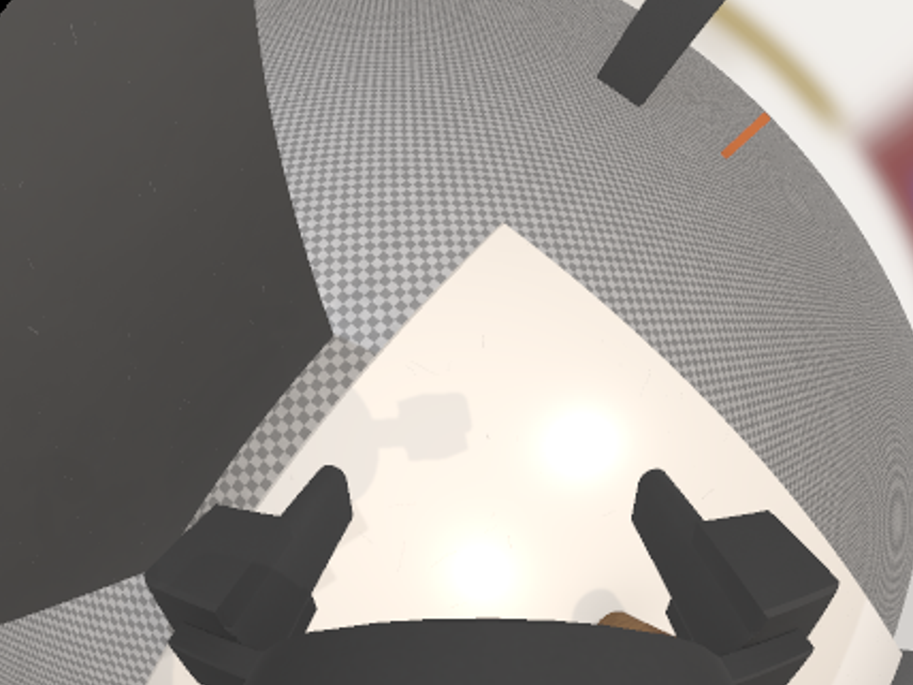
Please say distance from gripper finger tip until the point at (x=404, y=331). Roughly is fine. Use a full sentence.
From the end effector fingertips to the point at (x=404, y=331) it is 0.14 m.
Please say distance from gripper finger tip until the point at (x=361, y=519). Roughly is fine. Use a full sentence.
From the end effector fingertips to the point at (x=361, y=519) it is 0.11 m.
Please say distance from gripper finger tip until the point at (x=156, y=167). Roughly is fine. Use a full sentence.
From the end effector fingertips to the point at (x=156, y=167) it is 0.39 m.
